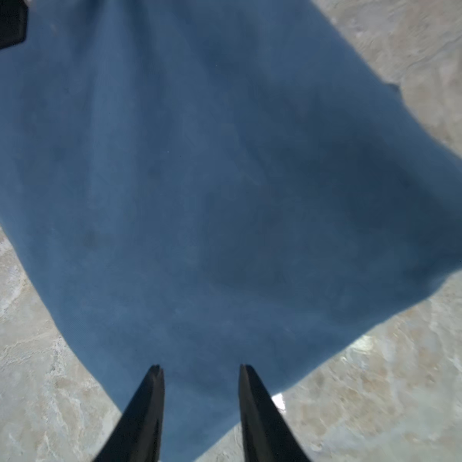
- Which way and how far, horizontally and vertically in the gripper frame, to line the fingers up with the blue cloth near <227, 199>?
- right 0.4in, then up 1.4in
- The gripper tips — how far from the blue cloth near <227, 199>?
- 3.5in
